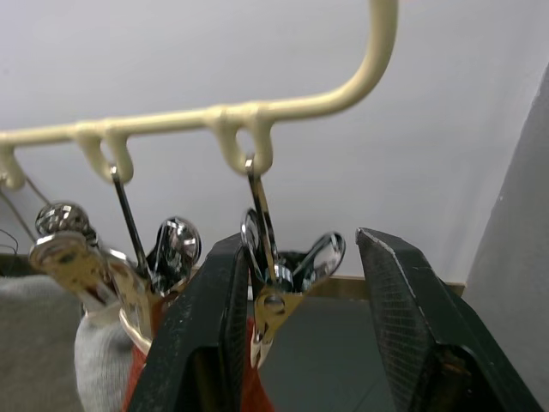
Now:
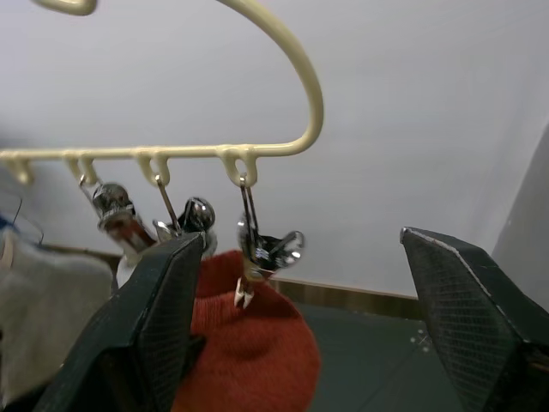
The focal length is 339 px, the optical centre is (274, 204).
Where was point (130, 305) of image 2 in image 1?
on the gripper
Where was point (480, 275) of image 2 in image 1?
on the gripper
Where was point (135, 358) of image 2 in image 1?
on the gripper
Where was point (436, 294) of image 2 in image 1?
on the gripper
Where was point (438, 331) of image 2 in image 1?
on the gripper
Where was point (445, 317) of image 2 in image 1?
on the gripper
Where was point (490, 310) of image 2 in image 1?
on the gripper
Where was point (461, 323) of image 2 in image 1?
on the gripper
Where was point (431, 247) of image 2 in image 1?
on the gripper
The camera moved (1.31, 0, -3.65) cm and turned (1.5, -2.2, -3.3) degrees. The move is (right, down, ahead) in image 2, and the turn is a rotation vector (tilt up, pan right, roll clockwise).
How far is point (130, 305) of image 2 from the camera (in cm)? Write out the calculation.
Same point in image 1: it moves with the camera, so can't triangulate
Depth ≈ 6.6 cm
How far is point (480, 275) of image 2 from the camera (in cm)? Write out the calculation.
Same point in image 1: it moves with the camera, so can't triangulate
Depth ≈ 7.2 cm
